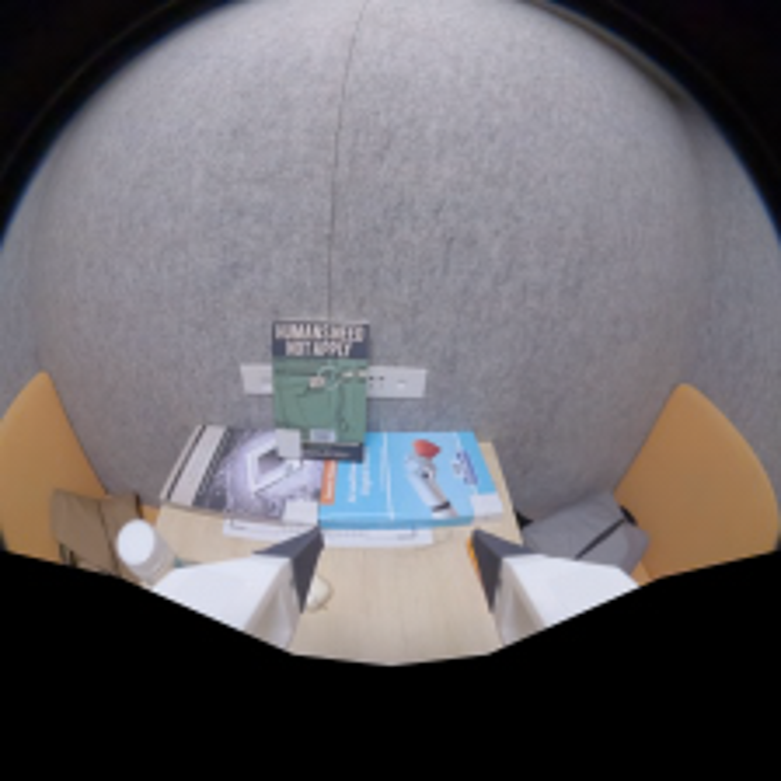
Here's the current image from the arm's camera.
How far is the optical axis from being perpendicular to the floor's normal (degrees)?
31 degrees
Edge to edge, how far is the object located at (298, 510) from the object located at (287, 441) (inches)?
3.1in
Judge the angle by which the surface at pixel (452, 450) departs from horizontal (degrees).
2 degrees
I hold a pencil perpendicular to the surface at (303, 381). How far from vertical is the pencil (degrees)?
74 degrees
